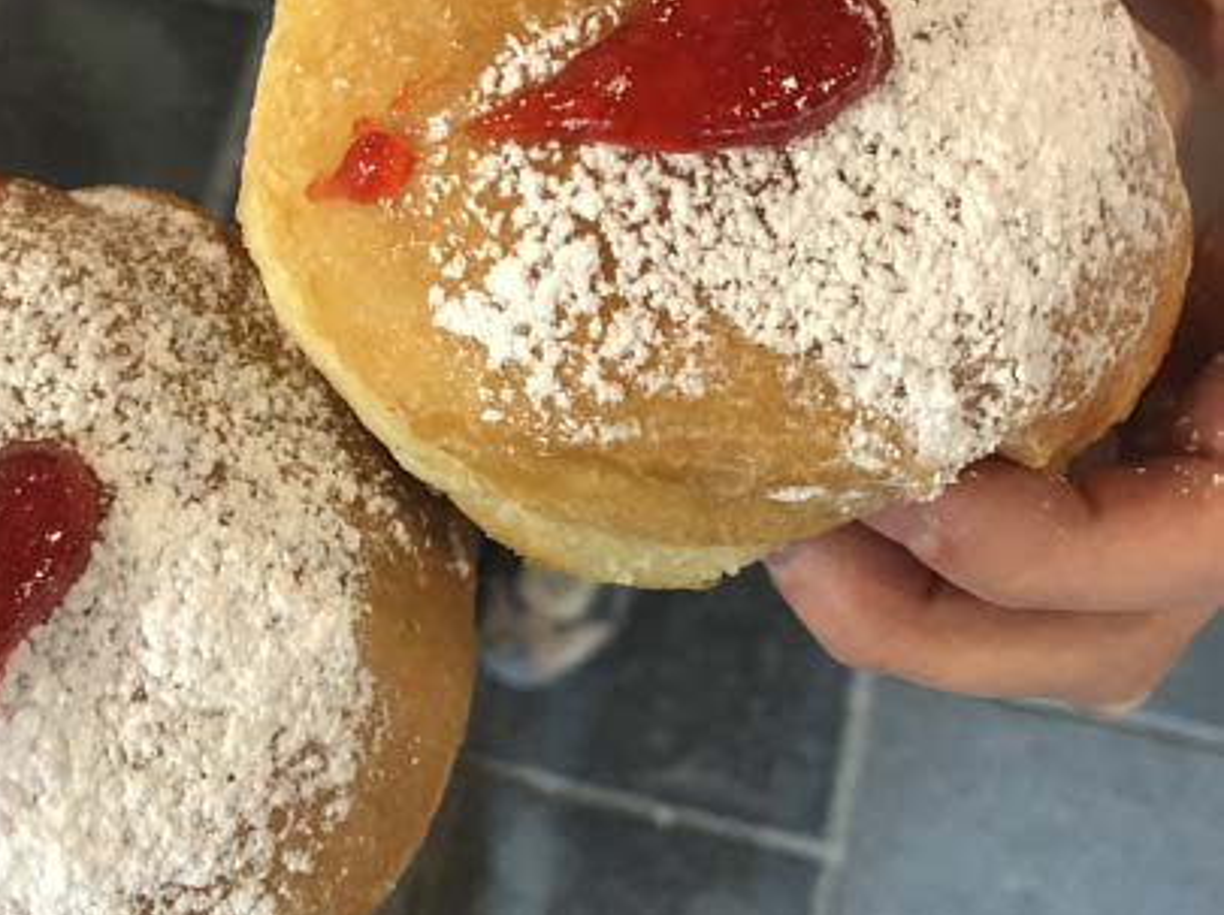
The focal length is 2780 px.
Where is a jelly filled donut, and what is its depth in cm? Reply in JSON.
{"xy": [705, 173], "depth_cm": 28.1}
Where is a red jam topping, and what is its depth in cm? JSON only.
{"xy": [720, 49], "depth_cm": 28.0}
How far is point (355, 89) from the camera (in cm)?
28.5
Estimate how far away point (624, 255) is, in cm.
28.0
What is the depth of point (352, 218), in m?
0.284
